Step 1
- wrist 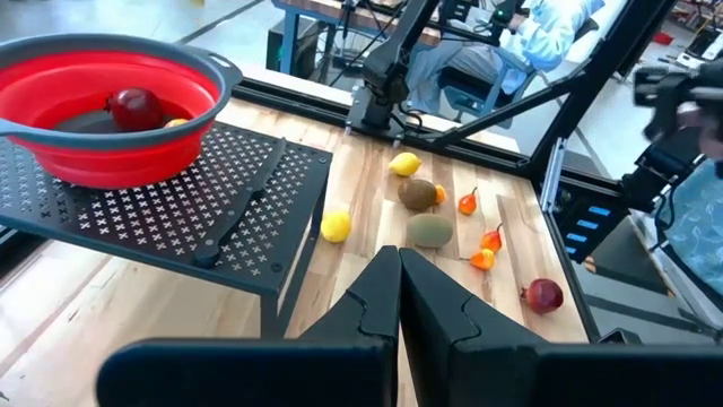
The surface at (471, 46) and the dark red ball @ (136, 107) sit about 227.1 cm from each other.
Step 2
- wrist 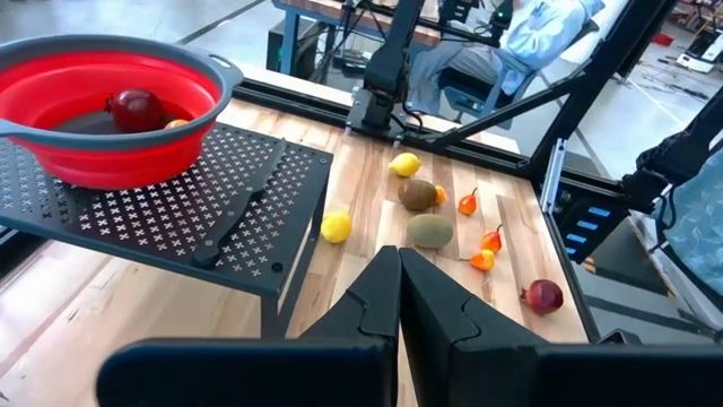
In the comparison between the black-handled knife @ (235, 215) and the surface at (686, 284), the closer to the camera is the black-handled knife @ (235, 215).
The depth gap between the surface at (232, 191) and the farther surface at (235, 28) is 296.7 cm.
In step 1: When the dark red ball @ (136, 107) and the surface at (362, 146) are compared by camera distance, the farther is the surface at (362, 146).
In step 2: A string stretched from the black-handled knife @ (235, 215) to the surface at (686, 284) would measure 265.2 cm.
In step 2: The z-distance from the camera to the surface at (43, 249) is 42.1 cm.
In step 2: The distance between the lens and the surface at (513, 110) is 76.0 cm.
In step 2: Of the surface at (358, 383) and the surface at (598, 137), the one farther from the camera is the surface at (598, 137).
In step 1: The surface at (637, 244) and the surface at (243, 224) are 275.3 cm apart.
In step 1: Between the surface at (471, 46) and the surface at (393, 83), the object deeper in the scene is the surface at (471, 46).
